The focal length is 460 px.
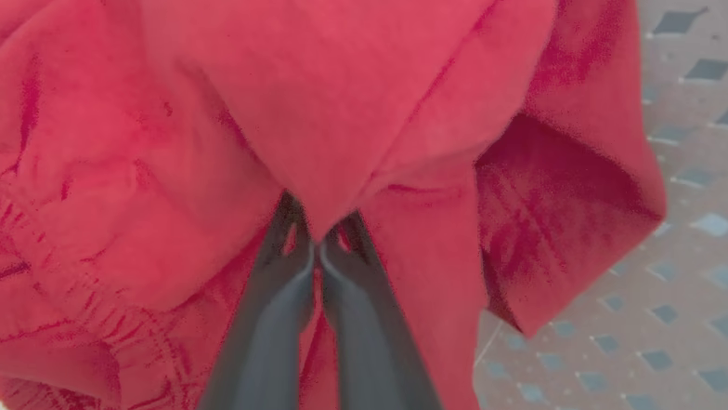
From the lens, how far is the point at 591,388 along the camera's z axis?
0.130m

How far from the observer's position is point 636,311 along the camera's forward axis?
0.128m

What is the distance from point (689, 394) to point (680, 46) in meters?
0.079

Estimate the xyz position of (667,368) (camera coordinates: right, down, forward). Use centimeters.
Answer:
(7.4, 4.0, 11.7)

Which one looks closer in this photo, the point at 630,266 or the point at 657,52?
the point at 657,52

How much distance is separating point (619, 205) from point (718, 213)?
0.068ft

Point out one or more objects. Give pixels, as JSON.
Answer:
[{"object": "red clothing", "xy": [310, 46]}]

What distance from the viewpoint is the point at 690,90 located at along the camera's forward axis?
0.326 ft

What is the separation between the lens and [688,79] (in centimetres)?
9.8

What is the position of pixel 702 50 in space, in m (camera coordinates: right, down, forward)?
(0.069, -0.031, 0.092)

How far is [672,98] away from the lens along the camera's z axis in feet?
0.340

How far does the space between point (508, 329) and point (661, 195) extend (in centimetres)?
6.6

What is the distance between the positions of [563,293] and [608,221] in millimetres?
24

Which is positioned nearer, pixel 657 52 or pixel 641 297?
pixel 657 52

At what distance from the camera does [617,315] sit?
132mm

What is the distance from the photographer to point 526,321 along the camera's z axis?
0.139 meters

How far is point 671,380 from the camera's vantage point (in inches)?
4.53
